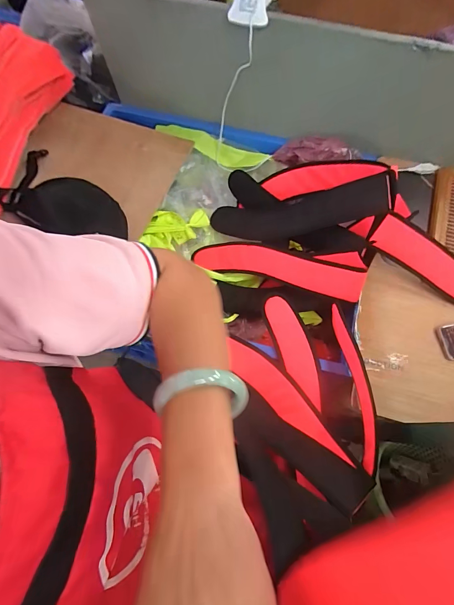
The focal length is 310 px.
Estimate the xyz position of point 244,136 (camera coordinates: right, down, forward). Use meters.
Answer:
(0.060, -0.443, 0.908)

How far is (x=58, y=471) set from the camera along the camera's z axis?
0.699 feet

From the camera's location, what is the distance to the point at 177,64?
2.835 feet

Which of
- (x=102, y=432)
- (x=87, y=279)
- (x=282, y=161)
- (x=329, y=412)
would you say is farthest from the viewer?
(x=282, y=161)

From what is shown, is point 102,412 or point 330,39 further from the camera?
point 330,39

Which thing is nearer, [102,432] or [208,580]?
[208,580]

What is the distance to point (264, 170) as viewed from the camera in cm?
91.0

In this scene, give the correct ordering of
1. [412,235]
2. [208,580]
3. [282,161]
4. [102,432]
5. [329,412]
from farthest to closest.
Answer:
[282,161] > [329,412] > [412,235] > [102,432] > [208,580]

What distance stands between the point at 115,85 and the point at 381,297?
36.10 inches

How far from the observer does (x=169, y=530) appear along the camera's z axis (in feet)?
0.561

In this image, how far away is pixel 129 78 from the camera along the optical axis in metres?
0.936

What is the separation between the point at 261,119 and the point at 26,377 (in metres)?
0.913

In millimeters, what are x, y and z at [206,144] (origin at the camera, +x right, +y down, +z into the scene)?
(-45, -421, 913)

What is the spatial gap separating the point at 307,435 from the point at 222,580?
41.7 cm

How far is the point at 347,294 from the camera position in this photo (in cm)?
65.8

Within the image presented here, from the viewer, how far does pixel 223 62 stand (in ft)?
2.681

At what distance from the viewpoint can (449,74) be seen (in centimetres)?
69.7

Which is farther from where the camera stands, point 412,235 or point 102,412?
point 412,235

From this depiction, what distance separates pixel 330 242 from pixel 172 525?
2.188 ft

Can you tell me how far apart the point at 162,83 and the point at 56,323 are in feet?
3.004

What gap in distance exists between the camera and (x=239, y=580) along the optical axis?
14.7 cm

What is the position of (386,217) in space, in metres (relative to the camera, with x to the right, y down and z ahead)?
(0.327, -0.166, 0.619)

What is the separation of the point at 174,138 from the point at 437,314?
2.637ft
